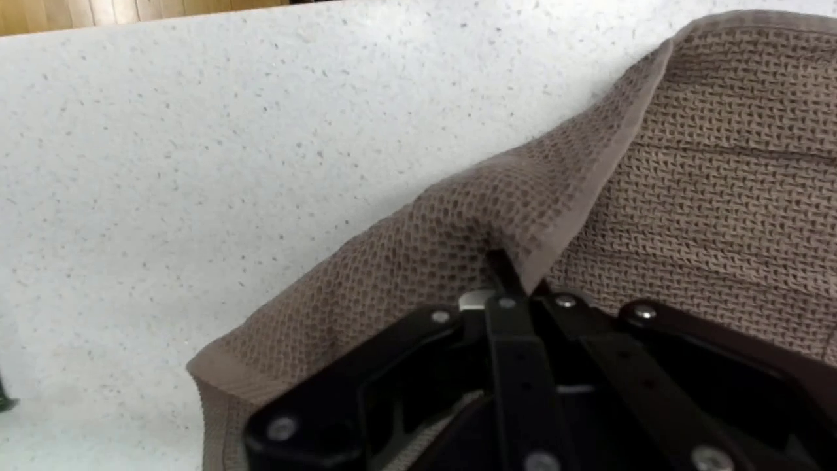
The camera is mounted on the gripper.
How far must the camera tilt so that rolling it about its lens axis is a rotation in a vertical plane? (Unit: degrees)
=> 75 degrees
